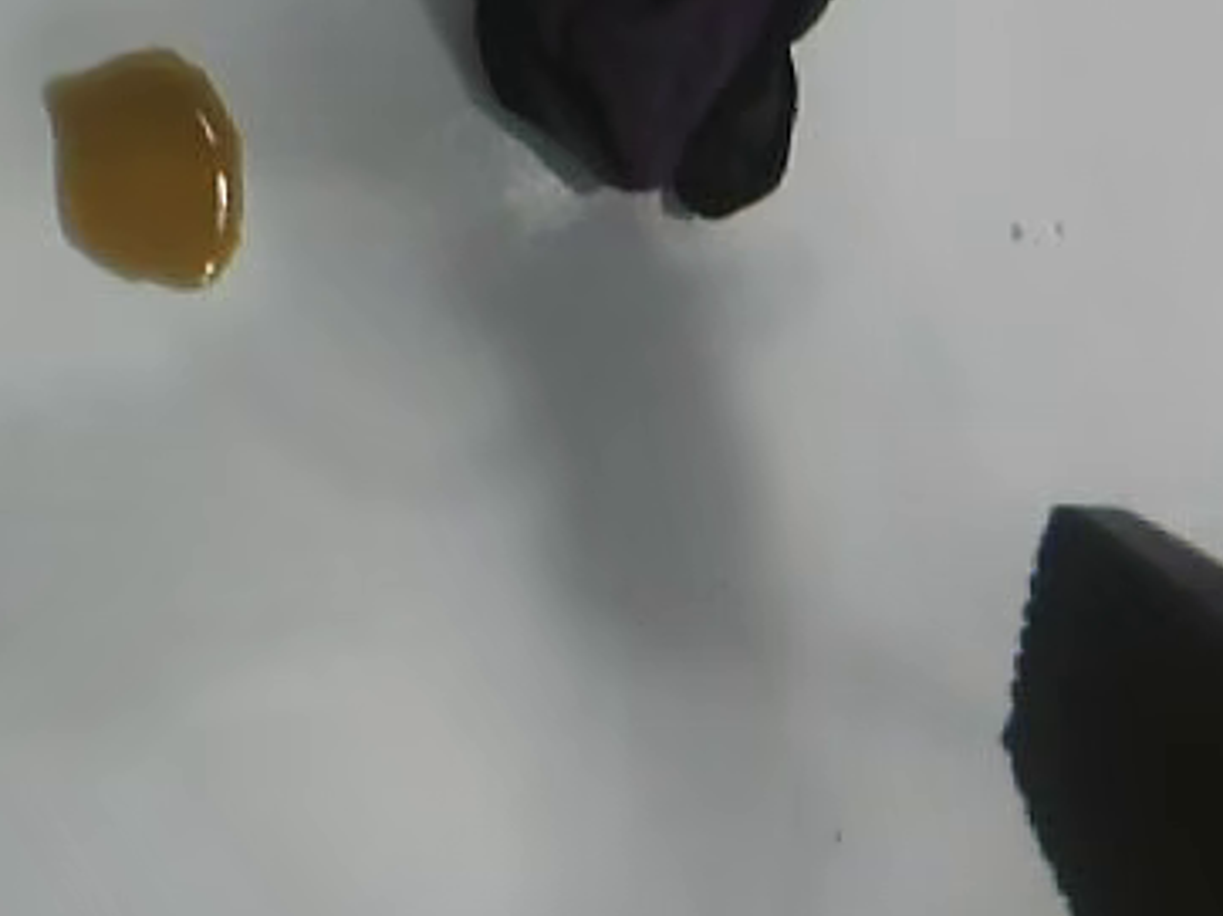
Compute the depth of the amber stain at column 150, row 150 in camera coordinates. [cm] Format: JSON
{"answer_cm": 35.9}
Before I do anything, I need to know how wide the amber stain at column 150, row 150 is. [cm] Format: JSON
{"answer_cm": 3.7}
